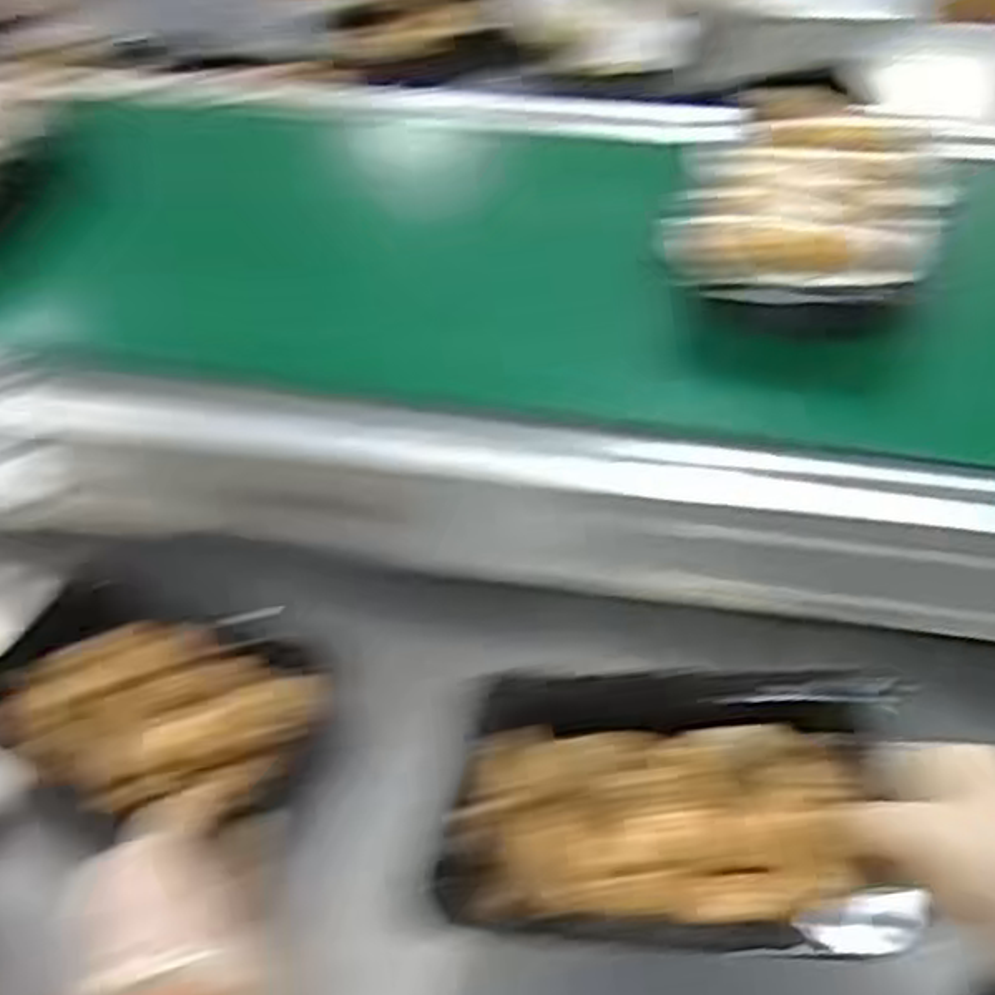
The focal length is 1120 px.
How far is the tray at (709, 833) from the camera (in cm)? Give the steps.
Opposite edges: (431, 891), (923, 891)
True span ≈ 20.0 cm
Span in pixels = 923 - 431 = 492 px
Distance = focal length · true span / span in pixels = 1120 · 20.0 / 492 = 45.5 cm
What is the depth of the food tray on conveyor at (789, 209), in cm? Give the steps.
Opposite edges: (663, 218), (951, 218)
True span ≈ 14.7 cm
Span in pixels = 951 - 663 = 288 px
Distance = focal length · true span / span in pixels = 1120 · 14.7 / 288 = 57.2 cm
